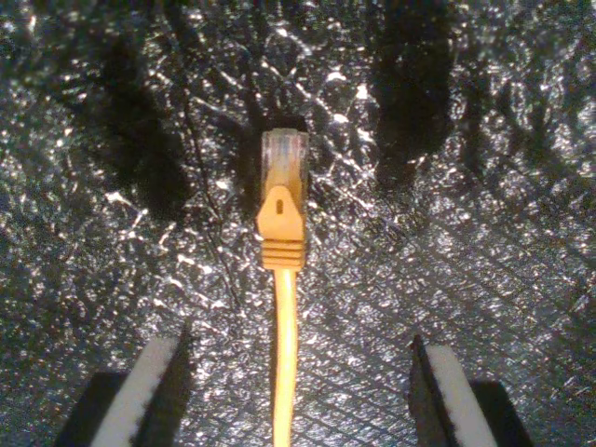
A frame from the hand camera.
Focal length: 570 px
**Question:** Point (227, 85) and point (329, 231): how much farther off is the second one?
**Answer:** roughly 0.030 metres

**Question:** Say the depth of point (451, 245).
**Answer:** roughly 0.177 metres

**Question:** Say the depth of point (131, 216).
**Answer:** roughly 0.159 metres

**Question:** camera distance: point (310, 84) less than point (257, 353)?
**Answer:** yes

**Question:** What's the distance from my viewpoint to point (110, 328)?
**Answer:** roughly 0.181 metres

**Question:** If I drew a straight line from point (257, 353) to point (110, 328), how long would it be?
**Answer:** roughly 0.049 metres

